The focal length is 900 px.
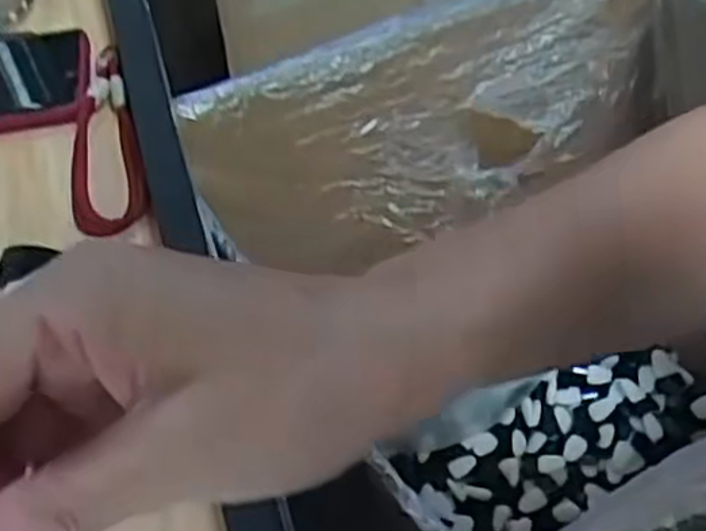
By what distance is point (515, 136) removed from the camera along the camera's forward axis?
72.1 centimetres

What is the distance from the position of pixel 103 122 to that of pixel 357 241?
0.27 m

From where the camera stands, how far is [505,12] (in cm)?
69.1

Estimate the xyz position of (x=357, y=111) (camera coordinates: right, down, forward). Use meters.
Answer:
(0.004, -0.113, 0.667)

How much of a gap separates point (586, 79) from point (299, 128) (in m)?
0.24

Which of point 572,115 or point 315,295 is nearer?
point 315,295

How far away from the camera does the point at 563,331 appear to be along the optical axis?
274mm

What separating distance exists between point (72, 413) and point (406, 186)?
1.637ft

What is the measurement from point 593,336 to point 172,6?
668mm

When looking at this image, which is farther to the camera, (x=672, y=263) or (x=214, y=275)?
(x=672, y=263)

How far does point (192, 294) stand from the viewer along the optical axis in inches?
8.29

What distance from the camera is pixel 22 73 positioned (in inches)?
25.89

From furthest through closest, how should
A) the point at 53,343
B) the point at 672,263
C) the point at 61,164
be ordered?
the point at 61,164 > the point at 672,263 > the point at 53,343

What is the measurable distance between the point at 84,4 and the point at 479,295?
18.12 inches

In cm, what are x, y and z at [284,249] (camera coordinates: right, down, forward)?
(-5.6, -1.3, 75.0)

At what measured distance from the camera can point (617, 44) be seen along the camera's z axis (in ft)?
2.42

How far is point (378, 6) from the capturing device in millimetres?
751

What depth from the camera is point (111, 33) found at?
581 millimetres

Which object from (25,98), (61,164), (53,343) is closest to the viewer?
(53,343)

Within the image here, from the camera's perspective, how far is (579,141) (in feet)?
2.50

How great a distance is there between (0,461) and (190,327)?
0.221 ft

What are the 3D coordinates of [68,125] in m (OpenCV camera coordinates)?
(-0.164, -0.081, 0.535)

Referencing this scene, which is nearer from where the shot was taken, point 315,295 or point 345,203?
point 315,295
